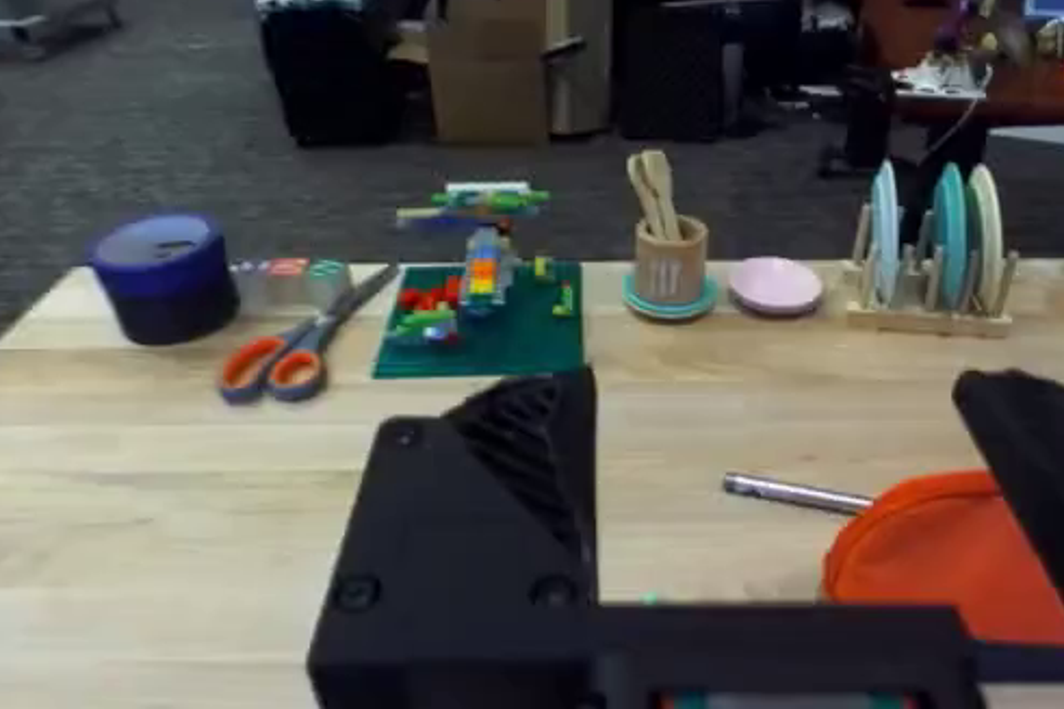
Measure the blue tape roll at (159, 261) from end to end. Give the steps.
Actual size ~ 11.0 cm
Edge pixels: (149, 217), (180, 341)
Size in the image = sqrt((180 - 149)**2 + (341 - 217)**2) = 128 px
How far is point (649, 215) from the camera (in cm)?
64.9
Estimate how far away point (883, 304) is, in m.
0.638
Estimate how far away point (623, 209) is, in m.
2.789
